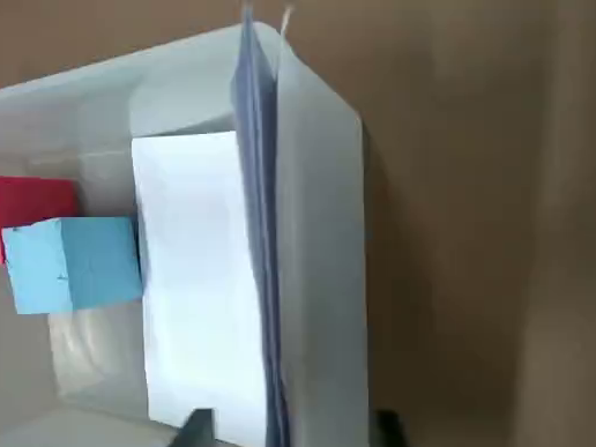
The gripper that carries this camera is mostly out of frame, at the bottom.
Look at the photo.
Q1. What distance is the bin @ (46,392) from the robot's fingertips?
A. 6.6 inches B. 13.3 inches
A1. B.

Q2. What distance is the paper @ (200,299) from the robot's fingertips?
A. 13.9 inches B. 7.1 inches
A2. B.

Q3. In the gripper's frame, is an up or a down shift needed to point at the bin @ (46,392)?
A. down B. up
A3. A.

